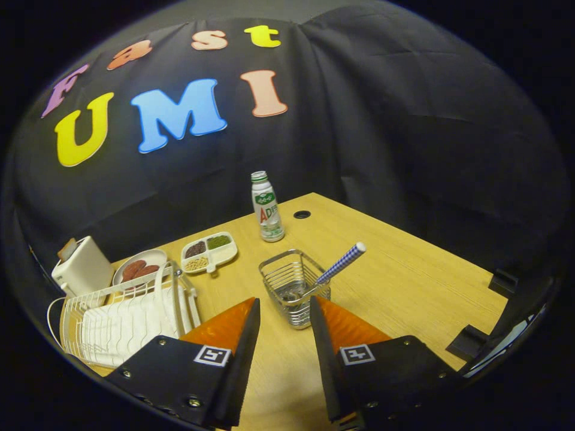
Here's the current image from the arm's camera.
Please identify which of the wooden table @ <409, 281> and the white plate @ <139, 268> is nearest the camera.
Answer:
wooden table
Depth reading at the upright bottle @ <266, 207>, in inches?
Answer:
17.3
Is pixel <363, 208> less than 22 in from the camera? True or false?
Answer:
False.
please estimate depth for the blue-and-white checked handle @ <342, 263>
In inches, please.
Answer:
7.5
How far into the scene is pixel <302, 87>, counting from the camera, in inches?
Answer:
30.0
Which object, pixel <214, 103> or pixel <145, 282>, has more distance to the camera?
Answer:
pixel <214, 103>
